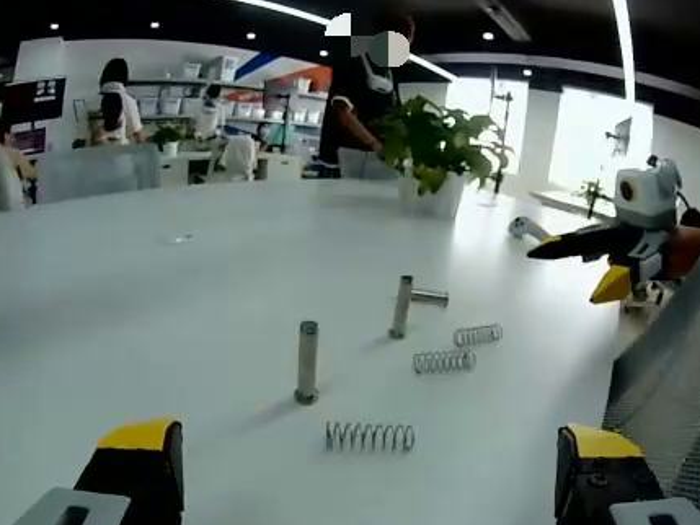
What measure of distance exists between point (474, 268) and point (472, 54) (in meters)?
5.919

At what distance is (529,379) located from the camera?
25.8 cm

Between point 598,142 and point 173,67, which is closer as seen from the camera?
point 598,142

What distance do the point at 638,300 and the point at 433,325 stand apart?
338.8cm

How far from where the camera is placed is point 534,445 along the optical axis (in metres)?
0.183

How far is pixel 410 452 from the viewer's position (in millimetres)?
183

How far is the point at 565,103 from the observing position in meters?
4.138

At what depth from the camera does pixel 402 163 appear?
925mm

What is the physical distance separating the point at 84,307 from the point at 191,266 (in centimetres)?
16.2

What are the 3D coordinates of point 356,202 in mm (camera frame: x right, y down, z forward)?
(18, -174, 1002)

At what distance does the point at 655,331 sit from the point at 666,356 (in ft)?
0.173

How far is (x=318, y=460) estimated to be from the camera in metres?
0.173

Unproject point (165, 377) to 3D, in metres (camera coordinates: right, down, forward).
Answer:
(-0.137, 0.083, 0.219)

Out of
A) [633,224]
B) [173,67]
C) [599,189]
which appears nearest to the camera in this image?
[633,224]

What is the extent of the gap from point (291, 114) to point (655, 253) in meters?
4.414

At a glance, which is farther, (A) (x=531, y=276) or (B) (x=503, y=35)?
(B) (x=503, y=35)

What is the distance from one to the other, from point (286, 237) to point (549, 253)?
0.413 m

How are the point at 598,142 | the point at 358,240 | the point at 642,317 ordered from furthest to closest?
the point at 598,142
the point at 642,317
the point at 358,240

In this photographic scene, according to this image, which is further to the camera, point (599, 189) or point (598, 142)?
point (598, 142)

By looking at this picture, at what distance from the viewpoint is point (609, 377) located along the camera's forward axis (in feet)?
0.831

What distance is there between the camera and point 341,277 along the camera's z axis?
43.8 centimetres

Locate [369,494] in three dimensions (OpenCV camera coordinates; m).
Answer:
(0.008, 0.122, 0.152)

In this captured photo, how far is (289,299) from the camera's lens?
0.366 metres
